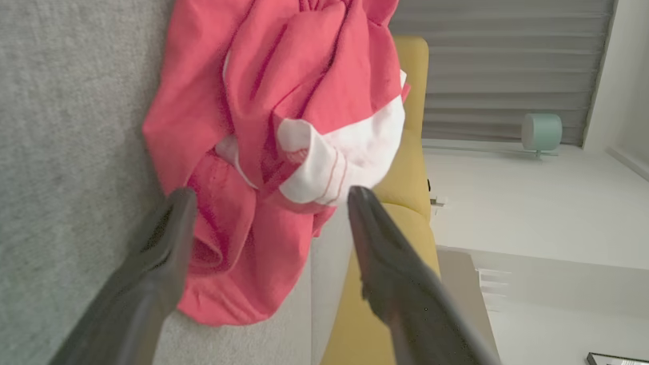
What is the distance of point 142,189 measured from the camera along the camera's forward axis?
0.379 feet

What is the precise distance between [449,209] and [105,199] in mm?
2451

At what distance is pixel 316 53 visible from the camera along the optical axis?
150 mm

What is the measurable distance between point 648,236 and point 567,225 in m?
0.37

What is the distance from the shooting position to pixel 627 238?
2.18m

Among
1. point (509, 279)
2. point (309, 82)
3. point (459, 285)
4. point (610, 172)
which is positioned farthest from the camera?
point (610, 172)

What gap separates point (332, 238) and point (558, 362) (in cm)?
150.6

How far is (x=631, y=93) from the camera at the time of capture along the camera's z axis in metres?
3.27

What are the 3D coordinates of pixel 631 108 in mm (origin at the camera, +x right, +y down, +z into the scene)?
(2387, -584, 3309)

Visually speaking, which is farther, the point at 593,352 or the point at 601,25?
the point at 601,25

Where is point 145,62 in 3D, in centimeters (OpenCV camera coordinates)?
(-5.3, -3.6, 10.9)

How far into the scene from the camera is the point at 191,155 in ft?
0.34

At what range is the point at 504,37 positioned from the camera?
328.2 centimetres

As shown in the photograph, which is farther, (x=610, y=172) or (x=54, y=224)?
(x=610, y=172)

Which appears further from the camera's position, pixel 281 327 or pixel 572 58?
pixel 572 58

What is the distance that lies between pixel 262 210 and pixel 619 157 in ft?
12.73

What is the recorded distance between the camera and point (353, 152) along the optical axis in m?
0.15

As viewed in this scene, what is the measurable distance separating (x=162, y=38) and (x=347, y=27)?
8.4cm

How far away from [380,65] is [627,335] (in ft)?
7.54

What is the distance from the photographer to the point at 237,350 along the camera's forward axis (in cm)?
22.0

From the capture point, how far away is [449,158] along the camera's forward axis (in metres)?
3.23

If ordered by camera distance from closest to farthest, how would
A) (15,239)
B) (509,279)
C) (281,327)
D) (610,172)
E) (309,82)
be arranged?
(15,239) < (309,82) < (281,327) < (509,279) < (610,172)

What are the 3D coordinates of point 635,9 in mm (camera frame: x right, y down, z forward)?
(2262, -1272, 3048)
